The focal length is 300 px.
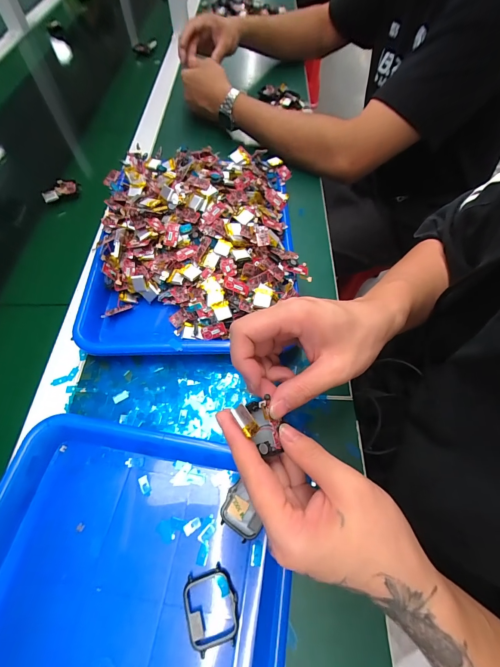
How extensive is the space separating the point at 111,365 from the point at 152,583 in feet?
0.682

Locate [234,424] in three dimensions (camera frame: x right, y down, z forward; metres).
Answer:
(-0.010, 0.059, 0.194)

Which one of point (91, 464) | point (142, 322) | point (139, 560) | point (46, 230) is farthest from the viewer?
point (46, 230)

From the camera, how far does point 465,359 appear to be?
0.275 meters

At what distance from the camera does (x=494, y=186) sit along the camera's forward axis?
289 mm

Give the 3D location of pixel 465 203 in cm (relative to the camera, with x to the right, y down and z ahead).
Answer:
(22.5, -13.5, 31.4)

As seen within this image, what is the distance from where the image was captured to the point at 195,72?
52.3 centimetres

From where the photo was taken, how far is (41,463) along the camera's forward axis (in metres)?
0.277

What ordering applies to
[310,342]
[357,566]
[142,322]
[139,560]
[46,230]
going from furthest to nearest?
[46,230] > [142,322] > [139,560] > [310,342] > [357,566]

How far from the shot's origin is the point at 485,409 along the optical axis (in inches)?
10.23

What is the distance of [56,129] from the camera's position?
41.84 inches

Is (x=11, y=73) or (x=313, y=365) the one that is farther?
(x=11, y=73)

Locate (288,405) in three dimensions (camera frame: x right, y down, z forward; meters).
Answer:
(0.028, 0.052, 0.219)

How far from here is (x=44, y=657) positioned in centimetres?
22.3

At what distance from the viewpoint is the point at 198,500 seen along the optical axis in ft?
0.901

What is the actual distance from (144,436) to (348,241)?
63.5cm

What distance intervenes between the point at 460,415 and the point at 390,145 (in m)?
0.397

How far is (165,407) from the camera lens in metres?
0.317

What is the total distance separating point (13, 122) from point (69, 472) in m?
1.350

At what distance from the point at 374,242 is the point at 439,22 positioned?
37.7 cm

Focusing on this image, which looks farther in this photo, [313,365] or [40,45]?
[40,45]

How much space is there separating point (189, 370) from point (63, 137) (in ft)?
3.991

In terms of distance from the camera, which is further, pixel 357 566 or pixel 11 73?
pixel 11 73
